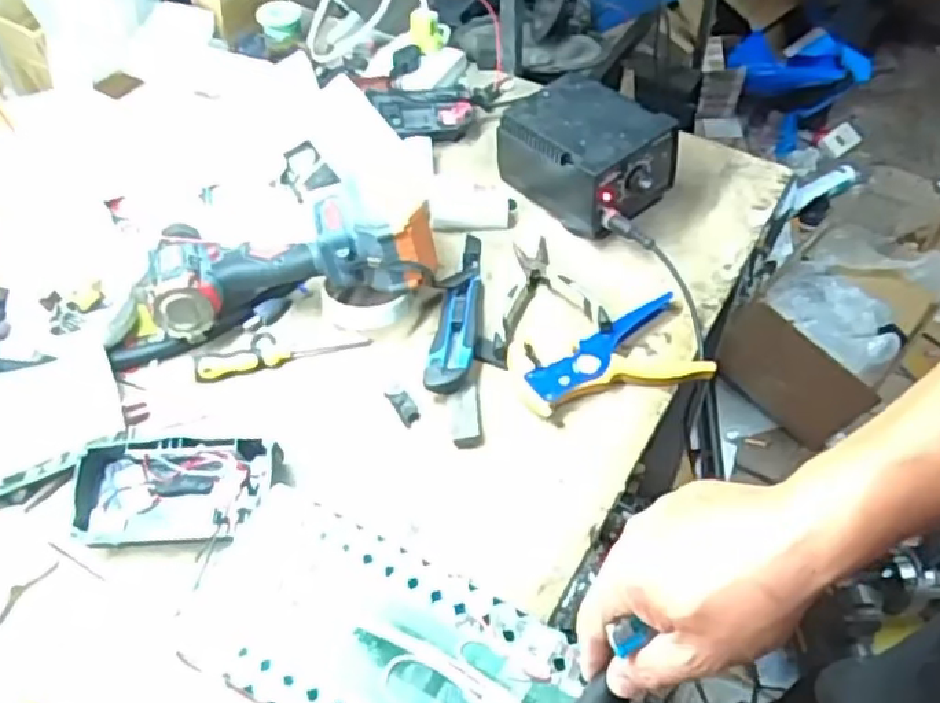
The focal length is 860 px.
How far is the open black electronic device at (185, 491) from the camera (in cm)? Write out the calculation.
Edge pixels: (74, 496), (272, 483)
True size parallel to the image plane ≈ 15.4 cm
Apparent size = √((272 − 74)² + (496 − 483)²) = 198 px
Distance = focal length × true size ÷ apparent size = 860 × 15.4 ÷ 198 = 66.9 cm
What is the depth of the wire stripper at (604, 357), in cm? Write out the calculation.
Edge pixels: (521, 382), (674, 305)
True size parallel to the image plane ≈ 14.7 cm
Apparent size = √((674 − 521)² + (382 − 305)²) = 171 px
Distance = focal length × true size ÷ apparent size = 860 × 14.7 ÷ 171 = 73.9 cm
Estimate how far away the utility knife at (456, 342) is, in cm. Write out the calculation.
Edge pixels: (466, 236), (465, 448)
True size parallel to the image plane ≈ 19.0 cm
Apparent size = √((466 − 465)² + (448 − 236)²) = 212 px
Distance = focal length × true size ÷ apparent size = 860 × 19.0 ÷ 212 = 77.1 cm
